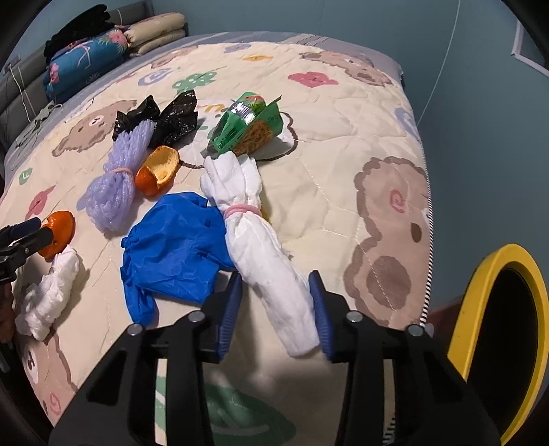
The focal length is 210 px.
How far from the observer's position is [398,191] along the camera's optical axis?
0.17 meters

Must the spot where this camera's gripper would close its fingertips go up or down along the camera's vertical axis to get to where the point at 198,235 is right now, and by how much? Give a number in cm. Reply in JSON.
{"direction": "up", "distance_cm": 2.8}

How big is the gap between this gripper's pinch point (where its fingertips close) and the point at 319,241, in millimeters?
41

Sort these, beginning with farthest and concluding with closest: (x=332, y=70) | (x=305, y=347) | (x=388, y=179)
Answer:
1. (x=332, y=70)
2. (x=388, y=179)
3. (x=305, y=347)

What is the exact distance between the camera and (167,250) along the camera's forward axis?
11.8 cm

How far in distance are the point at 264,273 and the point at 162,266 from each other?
2.56 inches

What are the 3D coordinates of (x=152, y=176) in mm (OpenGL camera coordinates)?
(-111, 41, -163)

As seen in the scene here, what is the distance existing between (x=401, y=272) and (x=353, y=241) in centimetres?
4.5

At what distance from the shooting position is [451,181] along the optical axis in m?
0.64

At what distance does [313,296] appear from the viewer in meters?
0.10

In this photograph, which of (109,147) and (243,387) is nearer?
(243,387)

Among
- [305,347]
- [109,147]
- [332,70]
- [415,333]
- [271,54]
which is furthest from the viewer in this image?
[271,54]

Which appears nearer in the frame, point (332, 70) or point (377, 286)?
point (377, 286)

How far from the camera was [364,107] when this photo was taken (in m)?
0.26

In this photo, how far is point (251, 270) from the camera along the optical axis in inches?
4.13

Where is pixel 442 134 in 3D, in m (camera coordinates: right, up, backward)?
(0.885, 0.467, -0.780)

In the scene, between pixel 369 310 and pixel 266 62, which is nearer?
pixel 369 310

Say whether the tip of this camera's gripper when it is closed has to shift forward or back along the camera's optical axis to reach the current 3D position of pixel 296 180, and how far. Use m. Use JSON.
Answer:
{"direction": "forward", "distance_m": 0.049}

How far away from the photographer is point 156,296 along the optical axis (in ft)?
0.40

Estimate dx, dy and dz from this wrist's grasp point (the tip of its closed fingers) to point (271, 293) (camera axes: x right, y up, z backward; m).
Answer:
(-0.003, 0.002, 0.031)

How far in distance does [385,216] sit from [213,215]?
134 mm

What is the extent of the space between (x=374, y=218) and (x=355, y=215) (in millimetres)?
17

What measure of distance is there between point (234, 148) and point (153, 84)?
0.40m

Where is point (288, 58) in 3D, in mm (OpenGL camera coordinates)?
(28, 368, -369)

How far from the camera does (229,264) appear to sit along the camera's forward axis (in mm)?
127

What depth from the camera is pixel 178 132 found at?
0.710 feet

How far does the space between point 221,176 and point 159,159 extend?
10.9 centimetres
